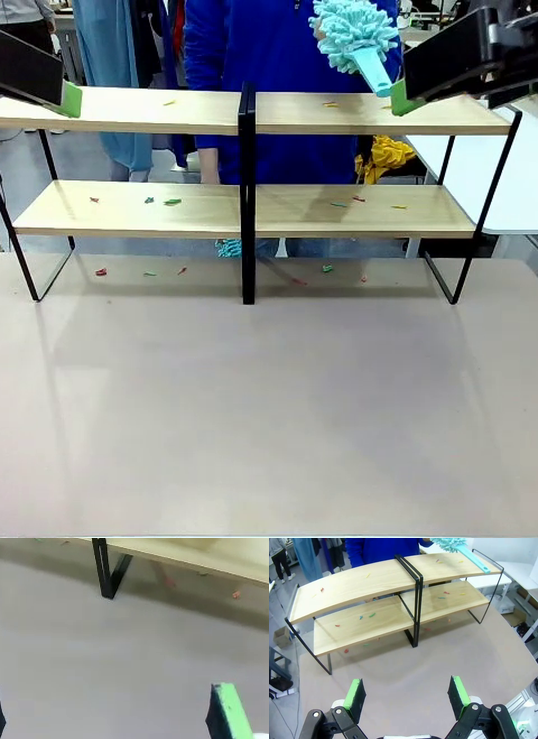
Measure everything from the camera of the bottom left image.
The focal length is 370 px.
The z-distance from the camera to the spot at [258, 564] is 0.545 m.
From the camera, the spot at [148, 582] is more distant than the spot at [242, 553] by 0.174 m.
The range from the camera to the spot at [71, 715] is 0.615 m.
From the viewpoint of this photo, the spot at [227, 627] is 0.681 m away.
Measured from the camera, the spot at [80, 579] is 0.736 m away.
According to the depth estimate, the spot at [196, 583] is 0.725 m from the camera.
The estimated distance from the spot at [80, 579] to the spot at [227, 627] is 0.309 m.
